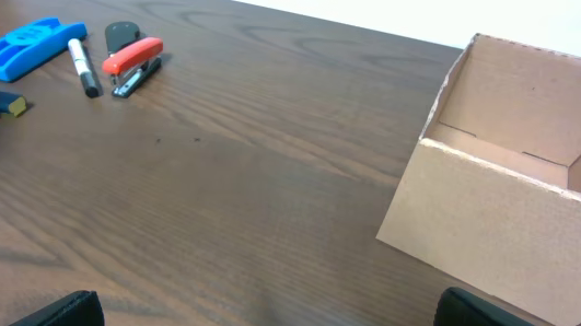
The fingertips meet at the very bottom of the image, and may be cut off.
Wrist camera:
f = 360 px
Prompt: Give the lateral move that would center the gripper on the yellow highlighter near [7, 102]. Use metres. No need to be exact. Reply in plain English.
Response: Compared with the fingertips, the yellow highlighter near [7, 102] sits off to the side by 0.27 m to the left.

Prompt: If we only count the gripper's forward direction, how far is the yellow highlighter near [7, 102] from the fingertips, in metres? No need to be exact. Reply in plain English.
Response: Ignoring sideways offset, the yellow highlighter near [7, 102] is ahead of the fingertips along the tool axis by 0.29 m.

